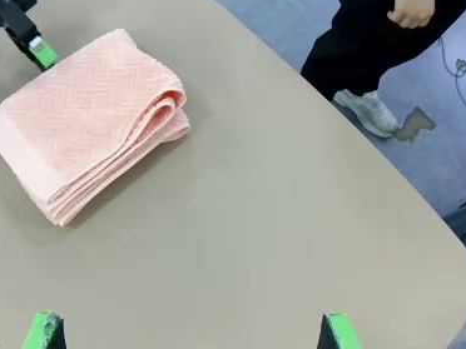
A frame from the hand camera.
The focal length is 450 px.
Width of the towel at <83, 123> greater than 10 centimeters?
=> yes
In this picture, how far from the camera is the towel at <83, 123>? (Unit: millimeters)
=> 596 millimeters
